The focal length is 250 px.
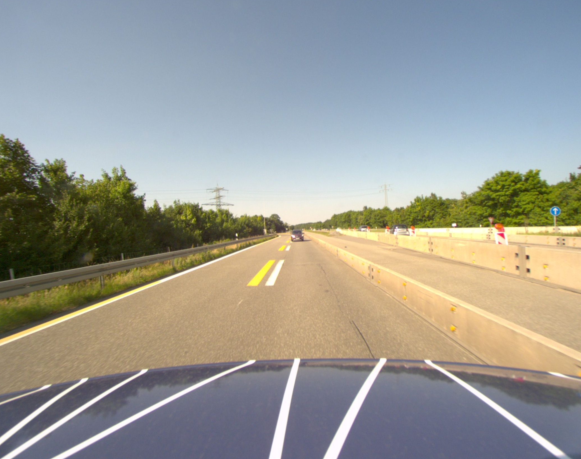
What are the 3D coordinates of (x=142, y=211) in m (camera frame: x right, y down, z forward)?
(-9.66, -1.13, 16.90)

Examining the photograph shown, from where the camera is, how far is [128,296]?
698cm

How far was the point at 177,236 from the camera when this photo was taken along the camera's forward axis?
2027 cm

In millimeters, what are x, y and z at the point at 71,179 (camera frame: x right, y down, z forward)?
(-10614, -2430, 12724)

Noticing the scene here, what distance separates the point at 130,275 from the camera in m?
10.0

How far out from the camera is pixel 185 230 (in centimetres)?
2275

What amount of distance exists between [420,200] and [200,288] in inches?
2389

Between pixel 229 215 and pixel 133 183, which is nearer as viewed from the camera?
pixel 133 183

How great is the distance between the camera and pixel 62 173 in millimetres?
12052

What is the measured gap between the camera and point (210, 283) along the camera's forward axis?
834 centimetres

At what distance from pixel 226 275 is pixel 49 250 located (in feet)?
22.4

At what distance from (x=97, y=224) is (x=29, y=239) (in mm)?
3287

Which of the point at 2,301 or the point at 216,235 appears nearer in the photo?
the point at 2,301

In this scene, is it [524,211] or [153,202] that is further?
[524,211]

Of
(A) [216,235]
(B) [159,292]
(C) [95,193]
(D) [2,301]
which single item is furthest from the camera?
(A) [216,235]

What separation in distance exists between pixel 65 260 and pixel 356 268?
11418 mm

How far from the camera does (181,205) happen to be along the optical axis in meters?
29.9

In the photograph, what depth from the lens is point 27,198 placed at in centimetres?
1054

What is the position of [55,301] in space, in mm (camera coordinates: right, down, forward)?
(-5236, 1609, 5817)

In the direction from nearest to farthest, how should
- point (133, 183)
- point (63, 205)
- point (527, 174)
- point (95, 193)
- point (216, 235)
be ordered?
point (63, 205) → point (95, 193) → point (133, 183) → point (216, 235) → point (527, 174)

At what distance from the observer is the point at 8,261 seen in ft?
25.8

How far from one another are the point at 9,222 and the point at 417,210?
61.0m

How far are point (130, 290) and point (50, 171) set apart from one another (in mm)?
8788
